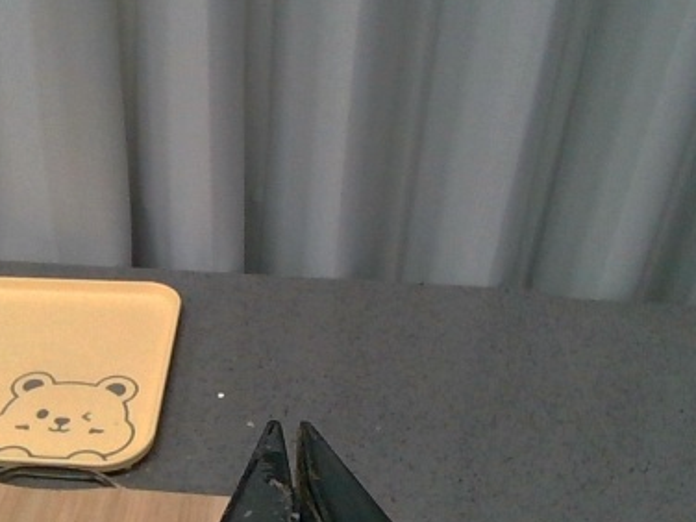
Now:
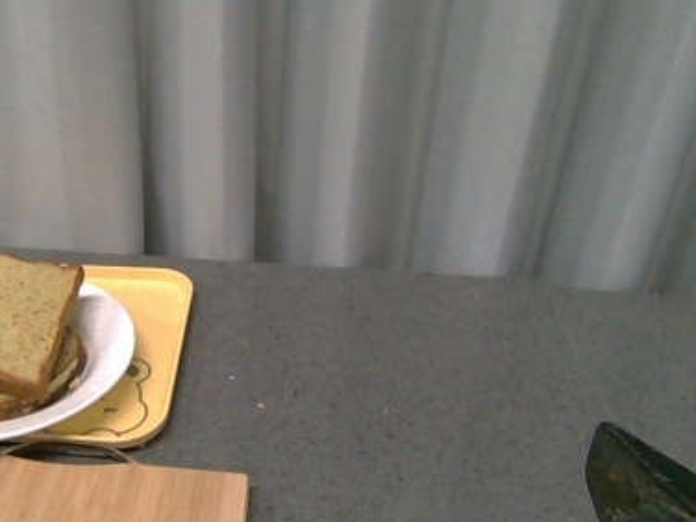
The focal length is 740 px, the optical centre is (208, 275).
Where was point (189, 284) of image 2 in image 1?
[177, 297]
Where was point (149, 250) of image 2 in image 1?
[137, 262]
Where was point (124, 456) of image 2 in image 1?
[110, 480]
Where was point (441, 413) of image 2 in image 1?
[435, 430]
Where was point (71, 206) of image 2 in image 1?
[56, 218]
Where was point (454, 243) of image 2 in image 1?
[447, 252]
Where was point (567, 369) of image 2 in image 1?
[563, 382]
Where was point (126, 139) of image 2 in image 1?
[112, 150]
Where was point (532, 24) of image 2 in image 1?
[523, 31]
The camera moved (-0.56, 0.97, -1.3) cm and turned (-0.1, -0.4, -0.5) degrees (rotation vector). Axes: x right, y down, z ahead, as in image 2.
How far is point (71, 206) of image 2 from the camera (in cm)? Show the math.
Same point in image 1: (56, 218)
Lens distortion: small
Corrected for the turn = (56, 218) rotated by (0.1, 0.4, 0.5) degrees = (62, 215)
Disparity in x = 62 − 71 = -9 px, too small to triangulate
Depth ≈ 70.2 cm
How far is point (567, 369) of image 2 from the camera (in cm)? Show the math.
Same point in image 1: (563, 382)
Lens distortion: small
Corrected for the turn = (563, 382) rotated by (0.1, 0.4, 0.5) degrees = (568, 384)
Disparity in y = 384 − 369 = 15 px
Pixels from centre = 384 − 275 = 109 px
Depth = (focal length × move down − pixels from centre × move ahead) / disparity = (740 × 0.97 − 109 × (-1.3)) / 15 = (717.8 − (-141.7)) / 15 = 859.5 / 15 = 57.3 cm
